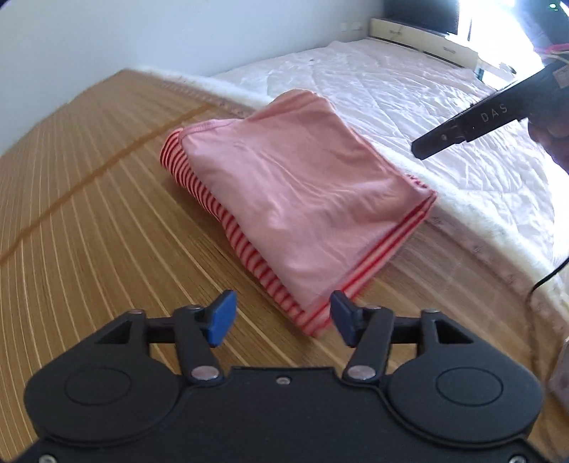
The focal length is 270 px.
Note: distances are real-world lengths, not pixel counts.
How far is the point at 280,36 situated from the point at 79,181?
173.6 cm

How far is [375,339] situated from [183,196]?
327 mm

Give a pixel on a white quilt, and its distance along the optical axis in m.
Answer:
[409,93], 1.227 m

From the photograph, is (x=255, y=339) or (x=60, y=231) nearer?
(x=255, y=339)

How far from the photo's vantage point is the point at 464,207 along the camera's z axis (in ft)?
0.999

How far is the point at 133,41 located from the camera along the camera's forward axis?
0.877 metres

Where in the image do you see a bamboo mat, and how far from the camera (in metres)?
[89, 214], 0.341 metres

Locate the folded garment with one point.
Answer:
[285,199]

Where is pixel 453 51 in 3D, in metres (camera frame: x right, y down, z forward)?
(1.534, -1.698, 1.581)

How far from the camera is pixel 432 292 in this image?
9.68 inches

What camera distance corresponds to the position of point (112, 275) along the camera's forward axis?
0.899ft

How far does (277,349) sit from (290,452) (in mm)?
194

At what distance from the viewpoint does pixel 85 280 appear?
27.1 centimetres

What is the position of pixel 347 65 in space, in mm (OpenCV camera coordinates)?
(422, -1168, 1487)

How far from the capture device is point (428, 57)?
1704 mm

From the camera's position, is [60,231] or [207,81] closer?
[60,231]

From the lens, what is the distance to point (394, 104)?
1.136 m

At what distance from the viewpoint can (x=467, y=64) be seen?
62.12 inches

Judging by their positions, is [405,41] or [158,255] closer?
[158,255]

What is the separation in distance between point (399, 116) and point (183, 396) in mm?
1289
